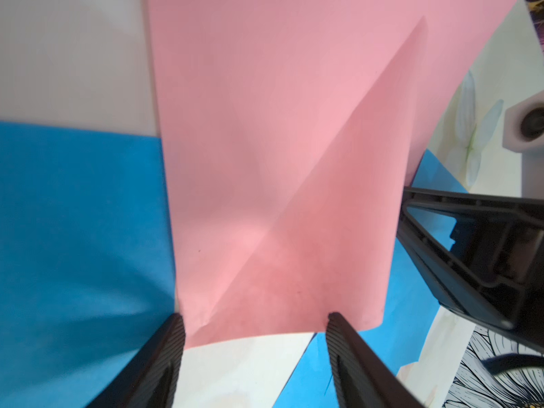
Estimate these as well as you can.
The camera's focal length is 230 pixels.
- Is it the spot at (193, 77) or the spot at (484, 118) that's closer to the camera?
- The spot at (193, 77), I think.
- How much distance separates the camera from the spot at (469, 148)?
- Maybe 21.9 cm.
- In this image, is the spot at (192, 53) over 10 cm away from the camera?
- No.
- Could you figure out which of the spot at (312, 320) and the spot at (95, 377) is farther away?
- My answer is the spot at (312, 320).
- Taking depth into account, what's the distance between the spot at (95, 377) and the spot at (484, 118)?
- 32.2 cm
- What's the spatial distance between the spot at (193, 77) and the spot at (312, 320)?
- About 12.1 cm, straight-line.
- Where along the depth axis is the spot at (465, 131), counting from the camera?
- It's roughly 20.4 cm from the lens.
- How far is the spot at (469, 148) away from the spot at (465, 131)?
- Close to 2.4 cm.
